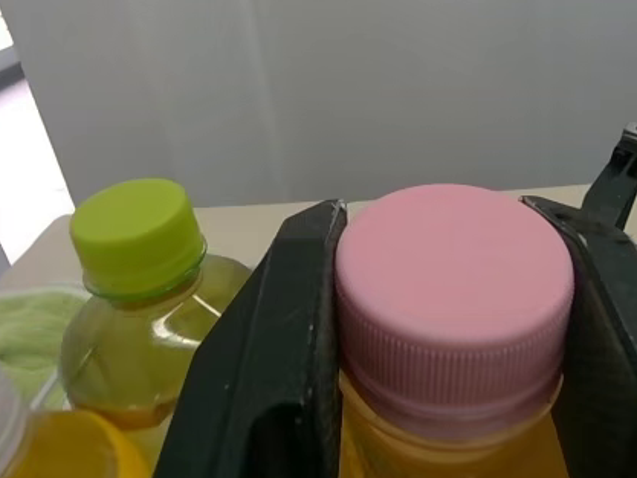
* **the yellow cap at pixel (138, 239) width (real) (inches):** 1
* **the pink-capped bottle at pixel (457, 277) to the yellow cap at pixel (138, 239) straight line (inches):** 3
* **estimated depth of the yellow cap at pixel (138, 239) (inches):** 5
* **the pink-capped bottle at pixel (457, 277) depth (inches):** 3
